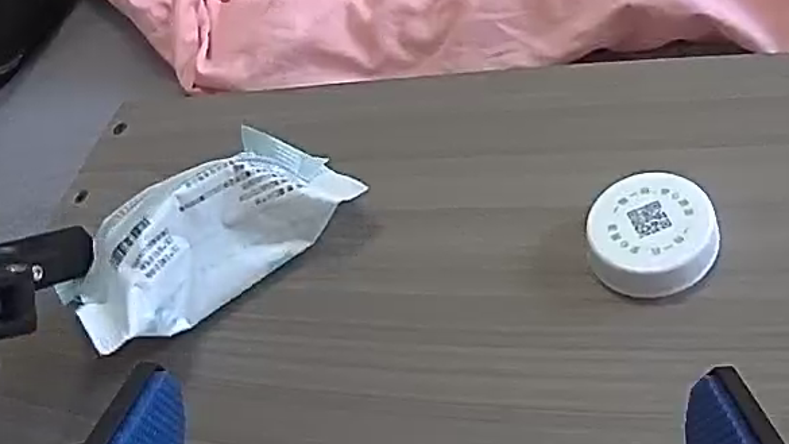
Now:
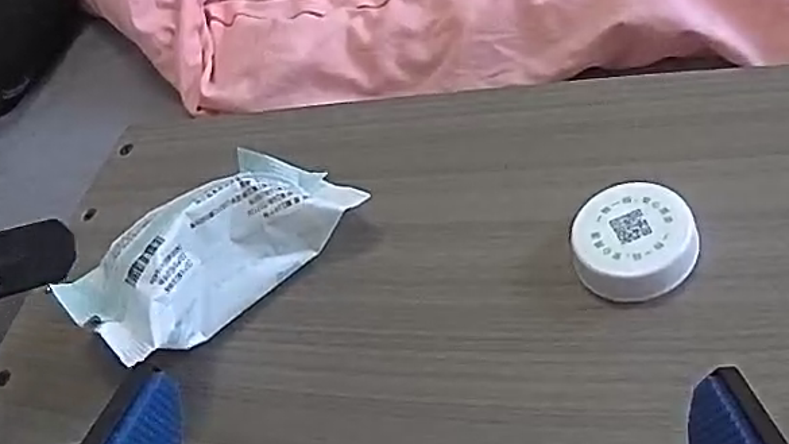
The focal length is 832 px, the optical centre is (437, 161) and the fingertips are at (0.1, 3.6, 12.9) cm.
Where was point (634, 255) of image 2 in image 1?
[653, 250]
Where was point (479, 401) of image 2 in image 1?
[481, 399]
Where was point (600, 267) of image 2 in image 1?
[618, 261]
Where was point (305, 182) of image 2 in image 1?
[304, 168]
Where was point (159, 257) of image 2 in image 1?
[144, 240]
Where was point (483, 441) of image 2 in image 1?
[484, 442]
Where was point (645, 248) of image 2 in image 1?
[665, 242]
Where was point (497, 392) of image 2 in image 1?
[499, 390]
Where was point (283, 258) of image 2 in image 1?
[276, 246]
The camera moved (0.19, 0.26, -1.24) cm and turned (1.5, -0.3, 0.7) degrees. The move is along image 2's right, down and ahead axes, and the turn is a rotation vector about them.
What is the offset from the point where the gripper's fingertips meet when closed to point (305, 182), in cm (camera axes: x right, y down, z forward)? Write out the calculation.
In image 1: (304, 168)
Lens distortion: small
Without the rotation = (304, 168) rotated by (-1.5, 0.3, -0.7) degrees = (309, 191)
Parallax in y = 191 - 182 = 9 px, too small to triangulate
Estimated depth ≈ 30.0 cm
Right of the camera = (x - centre x) × depth / focal length = (305 - 437) × 30.0 / 832 = -4.8 cm
Down from the camera = (y - centre y) × depth / focal length = (182 - 161) × 30.0 / 832 = 0.8 cm
Offset = (right, down, depth) - fingertips = (-4.8, 0.8, 30.0) - (0.1, 3.6, 12.9) = (-4.9, -2.8, 17.1) cm
Between the fingers? no
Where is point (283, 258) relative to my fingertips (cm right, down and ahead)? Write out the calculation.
In image 1: (276, 246)
Lens distortion: small
Without the rotation = (276, 246) rotated by (-1.5, 0.3, -0.7) degrees = (281, 270)
Parallax in y = 270 - 258 = 12 px
Pixels from centre = 270 - 161 = 109 px
Depth = (focal length × move down - pixels from centre × move ahead) / parallax = (832 × 0.26 - 109 × (-1.24)) / 12 = (216.32 - (-135.16)) / 12 = 351.48 / 12 = 29.3 cm
Right of the camera = (x - centre x) × depth / focal length = (283 - 437) × 29.3 / 832 = -5.4 cm
Down from the camera = (y - centre y) × depth / focal length = (258 - 161) × 29.3 / 832 = 3.4 cm
Offset = (right, down, depth) - fingertips = (-5.4, 3.4, 29.3) - (0.1, 3.6, 12.9) = (-5.5, -0.2, 16.4) cm
Between the fingers? no
